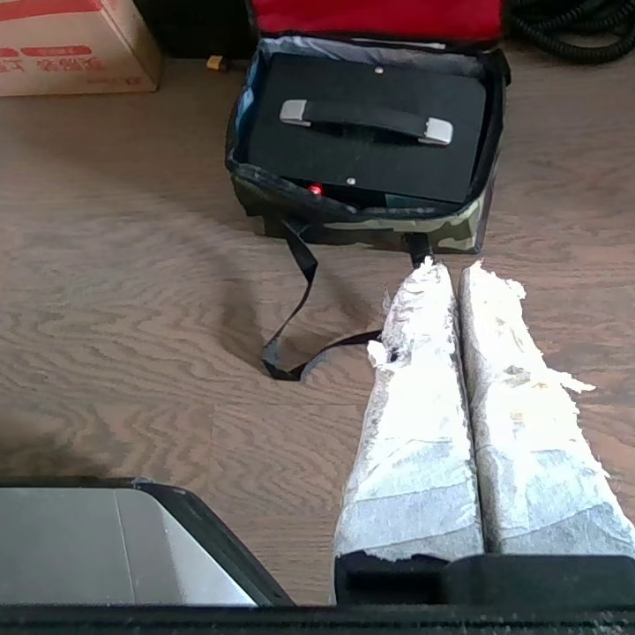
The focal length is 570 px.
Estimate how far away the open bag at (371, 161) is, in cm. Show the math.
True size ≈ 29.4 cm
Opposite edges: (226, 161), (496, 161)
Apparent size = 496 - 226 = 270 px
Depth = focal length * true size / apparent size = 570 * 29.4 / 270 = 62.1 cm
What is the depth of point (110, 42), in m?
0.742
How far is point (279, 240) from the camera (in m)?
0.764
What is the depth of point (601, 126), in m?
0.795
